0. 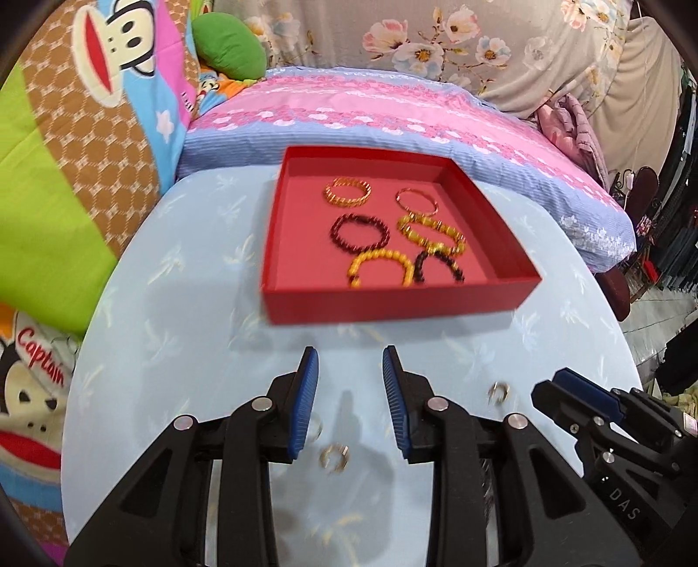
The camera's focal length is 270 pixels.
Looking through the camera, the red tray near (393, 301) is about 7.6 in away.
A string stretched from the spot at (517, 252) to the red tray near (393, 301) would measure 6.0 in.
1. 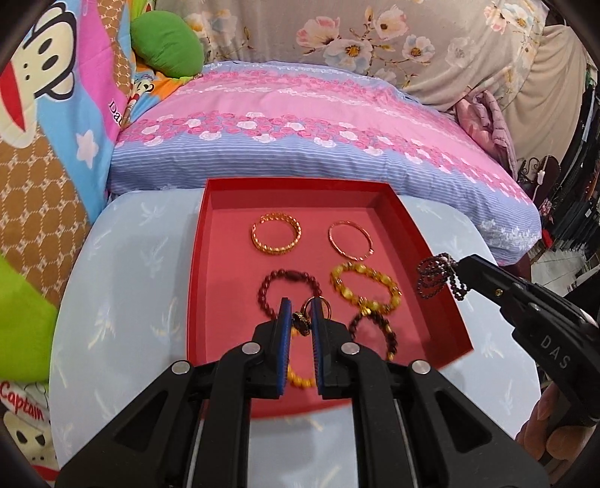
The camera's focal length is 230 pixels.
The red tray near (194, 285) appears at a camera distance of 6.8 in.
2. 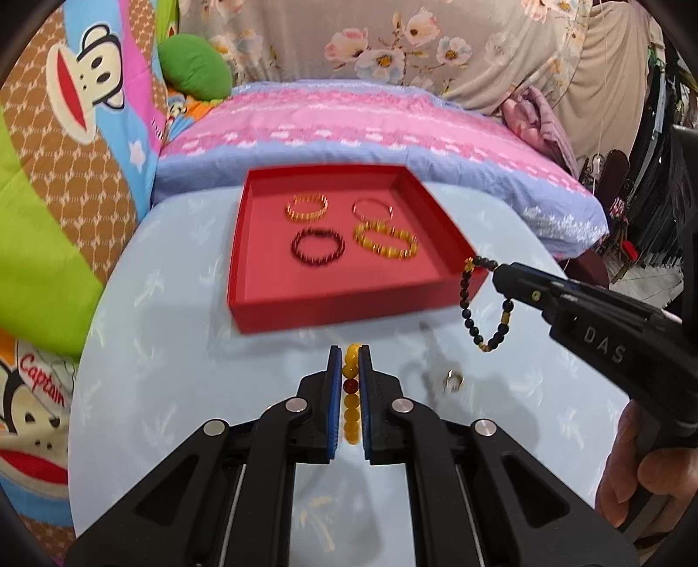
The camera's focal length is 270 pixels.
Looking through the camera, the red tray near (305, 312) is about 8.6 in away.
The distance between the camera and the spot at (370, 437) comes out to 2.7 in.
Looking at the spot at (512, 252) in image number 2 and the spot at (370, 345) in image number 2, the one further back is the spot at (512, 252) in image number 2.
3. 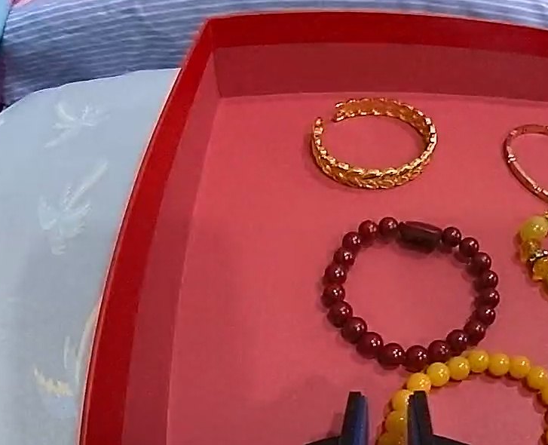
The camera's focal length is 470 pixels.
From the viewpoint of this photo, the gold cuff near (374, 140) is 8.4 in away.
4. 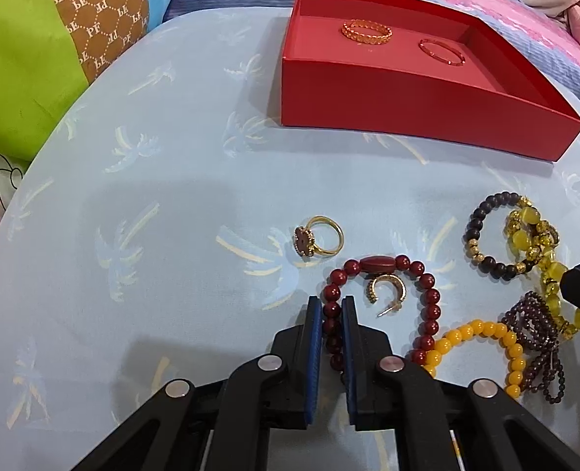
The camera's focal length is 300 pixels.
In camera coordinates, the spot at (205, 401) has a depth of 2.9 in.
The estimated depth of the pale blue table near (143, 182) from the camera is 6.4 in.
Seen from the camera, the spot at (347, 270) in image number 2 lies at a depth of 11.5 in.
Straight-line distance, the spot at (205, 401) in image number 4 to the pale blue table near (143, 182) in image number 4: 5.2 in.
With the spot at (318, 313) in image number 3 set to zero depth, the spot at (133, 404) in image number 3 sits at -1.6 in.
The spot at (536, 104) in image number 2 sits 28.7 in from the camera.
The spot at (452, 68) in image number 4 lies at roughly 9.9 in from the camera.
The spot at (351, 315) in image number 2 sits 9.3 in from the camera.
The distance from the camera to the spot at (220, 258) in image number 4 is 5.5 in.
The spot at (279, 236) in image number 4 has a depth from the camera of 5.8 in.
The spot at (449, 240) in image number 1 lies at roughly 12.5 in from the camera.
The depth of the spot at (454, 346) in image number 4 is 4.6 in.
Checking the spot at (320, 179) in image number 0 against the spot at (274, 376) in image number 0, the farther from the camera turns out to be the spot at (320, 179) in image number 0.
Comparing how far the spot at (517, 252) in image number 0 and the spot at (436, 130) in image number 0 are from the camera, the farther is the spot at (436, 130) in image number 0.
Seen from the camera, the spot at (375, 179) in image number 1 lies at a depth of 14.8 in.
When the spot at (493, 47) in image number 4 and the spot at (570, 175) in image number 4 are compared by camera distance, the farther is the spot at (493, 47) in image number 4.
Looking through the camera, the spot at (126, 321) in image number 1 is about 6.8 in away.
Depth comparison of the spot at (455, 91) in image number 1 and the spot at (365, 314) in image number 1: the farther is the spot at (455, 91) in image number 1.
